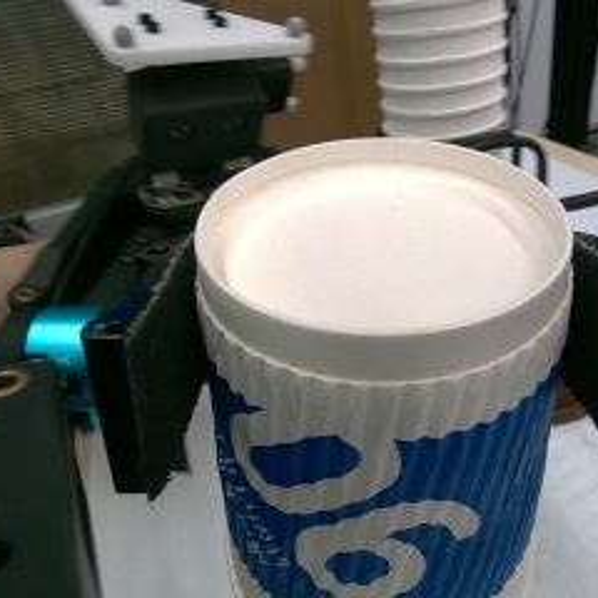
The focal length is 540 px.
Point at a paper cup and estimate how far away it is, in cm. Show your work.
Position in the image: (384, 242)
Endpoints: (213, 368), (556, 368)
Apparent size = 556 − 213 = 343 px
True size ≈ 5.3 cm
Depth = focal length × true size / apparent size = 540 × 5.3 / 343 = 8.3 cm
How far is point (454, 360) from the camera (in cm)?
7.2
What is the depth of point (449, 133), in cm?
32.3
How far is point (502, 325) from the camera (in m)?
0.072
